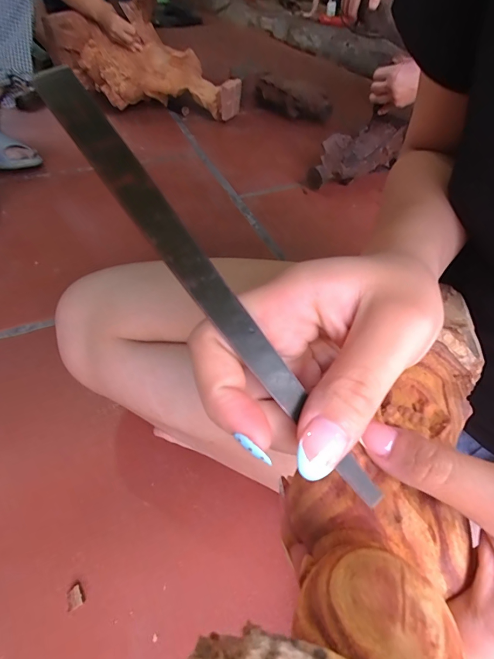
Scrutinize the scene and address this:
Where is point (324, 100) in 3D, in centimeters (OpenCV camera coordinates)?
(24.3, -72.0, 107.2)

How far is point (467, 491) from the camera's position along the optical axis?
0.387 feet

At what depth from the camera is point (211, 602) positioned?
1.006 feet

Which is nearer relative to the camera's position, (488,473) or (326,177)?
(488,473)

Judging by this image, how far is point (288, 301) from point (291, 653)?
93mm

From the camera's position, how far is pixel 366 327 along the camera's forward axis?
121mm

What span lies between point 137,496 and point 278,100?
4.144ft

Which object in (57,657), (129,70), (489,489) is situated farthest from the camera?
(129,70)

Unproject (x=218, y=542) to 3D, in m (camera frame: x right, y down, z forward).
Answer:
(-0.028, 0.211, 0.337)

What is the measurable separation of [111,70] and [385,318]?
1.267 metres

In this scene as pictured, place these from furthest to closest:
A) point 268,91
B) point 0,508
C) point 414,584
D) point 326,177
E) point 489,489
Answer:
1. point 268,91
2. point 326,177
3. point 0,508
4. point 489,489
5. point 414,584

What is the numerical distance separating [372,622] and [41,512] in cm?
38.1

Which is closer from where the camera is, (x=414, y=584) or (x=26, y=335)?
(x=414, y=584)

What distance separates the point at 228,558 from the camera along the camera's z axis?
1.080ft

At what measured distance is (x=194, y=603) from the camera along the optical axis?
30.6 cm

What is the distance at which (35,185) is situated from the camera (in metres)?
0.807

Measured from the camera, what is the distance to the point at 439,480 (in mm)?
122

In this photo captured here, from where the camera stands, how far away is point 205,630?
0.293 m

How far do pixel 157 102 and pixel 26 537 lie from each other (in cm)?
119.7

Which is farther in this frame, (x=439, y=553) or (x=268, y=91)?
(x=268, y=91)

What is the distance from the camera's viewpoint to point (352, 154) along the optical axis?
79.8 centimetres

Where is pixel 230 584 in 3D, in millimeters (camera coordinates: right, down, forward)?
(-15, 236, 316)

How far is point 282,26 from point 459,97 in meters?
2.432
